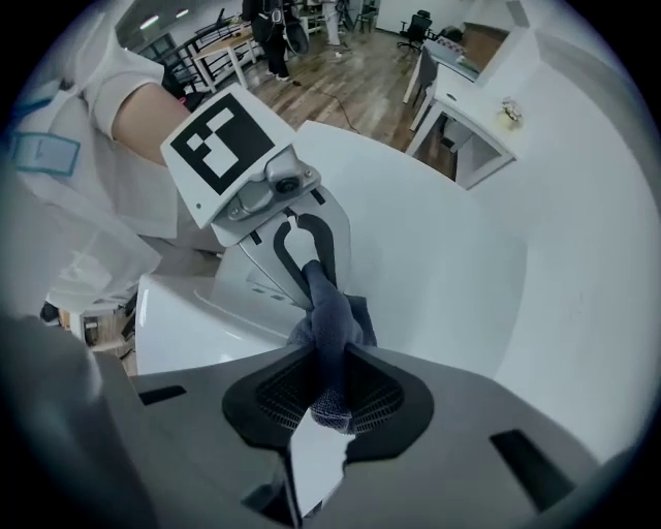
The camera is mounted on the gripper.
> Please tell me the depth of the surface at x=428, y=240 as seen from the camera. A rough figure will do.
38 centimetres or so.
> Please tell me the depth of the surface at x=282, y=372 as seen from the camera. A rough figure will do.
6 centimetres or so.
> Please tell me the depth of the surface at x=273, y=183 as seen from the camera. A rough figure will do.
10 centimetres or so.
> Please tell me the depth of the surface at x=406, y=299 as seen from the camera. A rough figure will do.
37 centimetres or so.
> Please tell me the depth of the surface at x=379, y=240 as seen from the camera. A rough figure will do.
38 centimetres or so.
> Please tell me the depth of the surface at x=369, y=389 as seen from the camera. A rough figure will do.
7 centimetres or so.
